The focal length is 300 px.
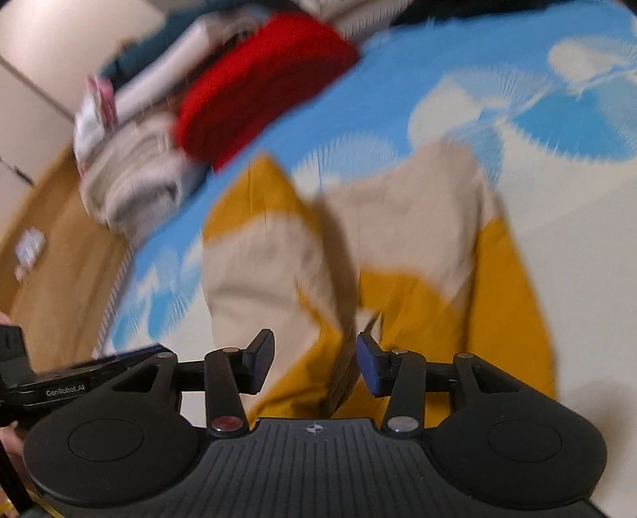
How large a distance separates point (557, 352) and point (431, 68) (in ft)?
1.88

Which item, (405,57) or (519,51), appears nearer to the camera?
(519,51)

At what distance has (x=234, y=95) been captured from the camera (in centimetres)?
69.1

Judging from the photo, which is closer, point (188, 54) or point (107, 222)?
point (188, 54)

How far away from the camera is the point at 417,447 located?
49 millimetres

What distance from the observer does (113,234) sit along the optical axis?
1151 mm

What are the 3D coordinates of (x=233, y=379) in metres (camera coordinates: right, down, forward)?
(-0.024, 0.031, 0.078)

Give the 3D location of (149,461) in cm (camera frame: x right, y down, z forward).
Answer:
(-3.2, 3.6, 4.0)

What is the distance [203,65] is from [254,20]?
0.728 feet

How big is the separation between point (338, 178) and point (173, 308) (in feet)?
1.59

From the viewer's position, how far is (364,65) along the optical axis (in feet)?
2.22

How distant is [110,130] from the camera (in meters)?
0.82

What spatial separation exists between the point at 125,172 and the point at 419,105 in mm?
1021

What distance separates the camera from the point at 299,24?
645mm

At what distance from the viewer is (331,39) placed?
0.62m

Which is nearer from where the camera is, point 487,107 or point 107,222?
point 487,107

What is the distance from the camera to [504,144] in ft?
1.01
